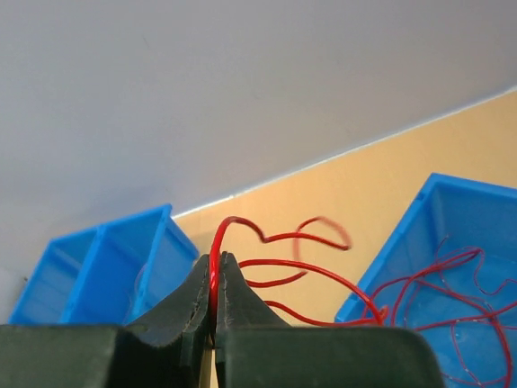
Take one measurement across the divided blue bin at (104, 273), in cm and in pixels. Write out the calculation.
Actual span ≈ 32.8 cm
Edge pixels: (17, 304), (195, 247)
Apparent span = √((195 − 17)² + (304 − 247)²) = 187 px
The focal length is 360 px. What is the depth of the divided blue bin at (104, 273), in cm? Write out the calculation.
Distance = focal length × actual span ÷ apparent span = 360 × 32.8 ÷ 187 = 63.1 cm
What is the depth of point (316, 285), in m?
0.504
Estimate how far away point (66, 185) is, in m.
0.713
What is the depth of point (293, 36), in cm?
50.4
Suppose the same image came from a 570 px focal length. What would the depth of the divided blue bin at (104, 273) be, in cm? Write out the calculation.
Distance = focal length × actual span ÷ apparent span = 570 × 32.8 ÷ 187 = 100.0 cm
